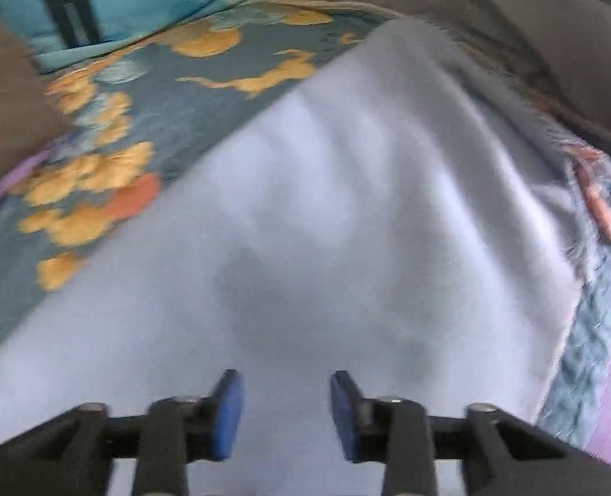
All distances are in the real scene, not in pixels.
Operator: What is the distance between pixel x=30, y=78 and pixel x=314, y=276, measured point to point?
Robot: 12 in
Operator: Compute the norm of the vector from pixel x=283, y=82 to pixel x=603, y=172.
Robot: 15 in
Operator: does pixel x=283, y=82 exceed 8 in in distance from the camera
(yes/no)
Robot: Yes
